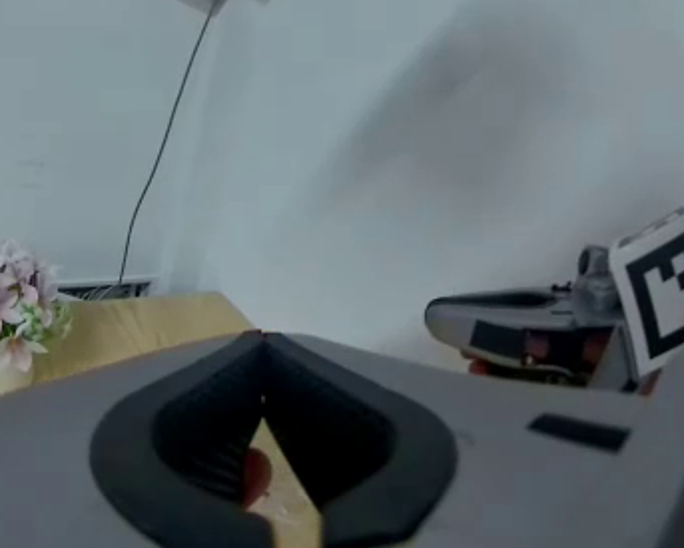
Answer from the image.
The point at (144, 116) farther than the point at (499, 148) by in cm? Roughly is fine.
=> 11 cm
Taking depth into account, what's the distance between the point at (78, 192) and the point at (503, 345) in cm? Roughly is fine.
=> 75 cm
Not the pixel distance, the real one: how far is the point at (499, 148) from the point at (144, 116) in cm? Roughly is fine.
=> 69 cm
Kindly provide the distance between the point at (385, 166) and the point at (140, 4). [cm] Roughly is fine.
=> 61 cm
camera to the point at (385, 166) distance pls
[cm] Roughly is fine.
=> 49 cm
